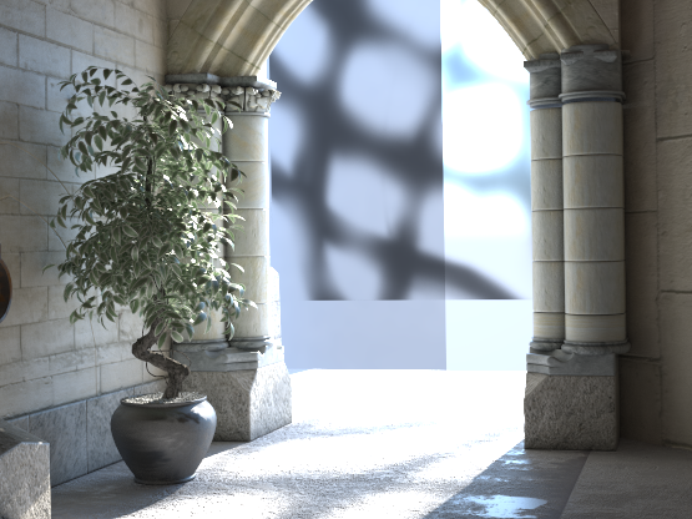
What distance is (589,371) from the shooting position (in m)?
4.74

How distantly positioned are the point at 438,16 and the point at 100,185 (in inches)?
133

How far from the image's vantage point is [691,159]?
463cm

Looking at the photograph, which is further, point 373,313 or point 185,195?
point 373,313

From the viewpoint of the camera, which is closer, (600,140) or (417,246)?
(600,140)

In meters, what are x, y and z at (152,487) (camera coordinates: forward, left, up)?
(4.27, 0.73, -0.87)

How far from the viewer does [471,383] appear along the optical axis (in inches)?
283

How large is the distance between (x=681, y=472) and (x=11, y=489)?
247 centimetres

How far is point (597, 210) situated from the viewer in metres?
4.72

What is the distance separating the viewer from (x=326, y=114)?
23.2ft

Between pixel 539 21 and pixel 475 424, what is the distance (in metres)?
2.01

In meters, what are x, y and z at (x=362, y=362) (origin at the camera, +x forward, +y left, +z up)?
(11.45, -0.17, -1.06)

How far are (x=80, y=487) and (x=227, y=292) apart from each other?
0.94 m

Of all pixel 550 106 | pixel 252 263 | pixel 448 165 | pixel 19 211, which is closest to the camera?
pixel 19 211

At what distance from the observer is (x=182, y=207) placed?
178 inches

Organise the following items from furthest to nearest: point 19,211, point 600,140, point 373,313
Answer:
point 373,313, point 600,140, point 19,211

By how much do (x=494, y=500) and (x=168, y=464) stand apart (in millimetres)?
1257

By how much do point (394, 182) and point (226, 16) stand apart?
201 cm

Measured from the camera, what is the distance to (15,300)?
4.13m

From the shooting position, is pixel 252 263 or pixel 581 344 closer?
pixel 581 344

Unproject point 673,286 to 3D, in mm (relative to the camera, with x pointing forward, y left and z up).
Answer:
(4740, -1431, -117)

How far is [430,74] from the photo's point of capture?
686 cm

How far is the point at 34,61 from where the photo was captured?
4.26 metres
